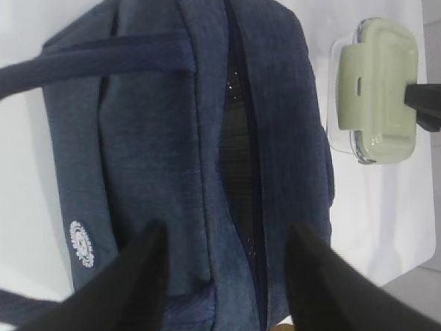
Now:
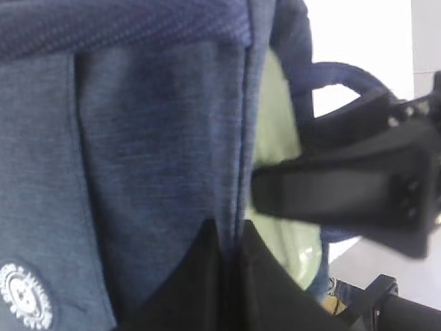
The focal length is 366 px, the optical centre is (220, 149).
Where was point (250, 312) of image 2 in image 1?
on the gripper
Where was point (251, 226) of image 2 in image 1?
on the gripper
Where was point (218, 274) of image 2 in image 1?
on the gripper
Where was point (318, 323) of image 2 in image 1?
on the gripper
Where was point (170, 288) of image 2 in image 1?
on the gripper
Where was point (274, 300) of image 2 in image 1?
on the gripper
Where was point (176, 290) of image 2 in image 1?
on the gripper
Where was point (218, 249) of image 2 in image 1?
on the gripper
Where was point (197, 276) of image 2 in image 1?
on the gripper
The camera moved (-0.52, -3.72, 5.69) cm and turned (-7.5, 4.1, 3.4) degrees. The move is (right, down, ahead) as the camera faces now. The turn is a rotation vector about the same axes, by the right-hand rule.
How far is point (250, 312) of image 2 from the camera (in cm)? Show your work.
In image 1: it moves with the camera, so can't triangulate
Depth ≈ 7.0 cm
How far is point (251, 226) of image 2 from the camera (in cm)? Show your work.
In image 1: it moves with the camera, so can't triangulate
Depth ≈ 11.1 cm
